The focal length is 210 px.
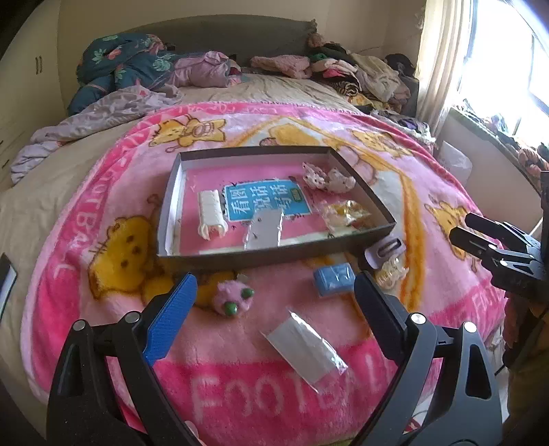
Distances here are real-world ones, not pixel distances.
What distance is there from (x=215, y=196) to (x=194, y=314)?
145 mm

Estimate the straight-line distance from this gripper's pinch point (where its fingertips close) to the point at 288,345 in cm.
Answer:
10.1

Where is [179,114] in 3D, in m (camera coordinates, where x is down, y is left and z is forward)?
(-0.320, 0.290, 0.549)

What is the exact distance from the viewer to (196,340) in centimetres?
17.5

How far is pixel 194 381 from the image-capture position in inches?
5.76

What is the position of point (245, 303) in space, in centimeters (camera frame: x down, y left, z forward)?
(8.1, 2.7, 19.0)

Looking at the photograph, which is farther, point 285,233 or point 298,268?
point 285,233

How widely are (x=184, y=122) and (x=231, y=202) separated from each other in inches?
15.31

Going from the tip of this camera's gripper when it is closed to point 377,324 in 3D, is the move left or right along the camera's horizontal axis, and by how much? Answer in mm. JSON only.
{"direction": "right", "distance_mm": 43}

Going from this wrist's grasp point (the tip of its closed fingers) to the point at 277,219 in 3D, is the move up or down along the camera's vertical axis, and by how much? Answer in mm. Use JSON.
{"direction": "up", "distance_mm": 34}

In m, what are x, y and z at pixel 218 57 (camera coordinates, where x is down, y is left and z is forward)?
(-0.948, 0.324, 0.942)

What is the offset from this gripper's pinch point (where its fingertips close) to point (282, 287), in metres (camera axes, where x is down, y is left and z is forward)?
(0.042, -0.009, 0.097)

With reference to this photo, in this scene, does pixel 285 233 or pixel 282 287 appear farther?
pixel 285 233

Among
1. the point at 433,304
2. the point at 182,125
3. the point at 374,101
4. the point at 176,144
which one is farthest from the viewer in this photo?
the point at 374,101

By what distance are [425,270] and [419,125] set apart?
4.948ft

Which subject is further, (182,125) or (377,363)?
(182,125)

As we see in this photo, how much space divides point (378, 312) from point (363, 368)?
165 mm

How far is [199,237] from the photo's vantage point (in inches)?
10.23

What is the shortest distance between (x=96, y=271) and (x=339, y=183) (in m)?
0.358

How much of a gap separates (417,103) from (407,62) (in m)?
0.515

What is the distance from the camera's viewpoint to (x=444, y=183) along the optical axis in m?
0.464

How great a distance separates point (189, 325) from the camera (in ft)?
0.605

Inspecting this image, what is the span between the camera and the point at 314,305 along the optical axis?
8.56 inches

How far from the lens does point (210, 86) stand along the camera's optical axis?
3.267 feet

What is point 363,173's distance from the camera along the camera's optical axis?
0.431 meters

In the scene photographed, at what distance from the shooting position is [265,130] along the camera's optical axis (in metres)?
0.519

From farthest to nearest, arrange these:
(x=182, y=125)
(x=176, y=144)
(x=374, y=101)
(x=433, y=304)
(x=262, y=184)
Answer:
(x=374, y=101) → (x=182, y=125) → (x=176, y=144) → (x=262, y=184) → (x=433, y=304)
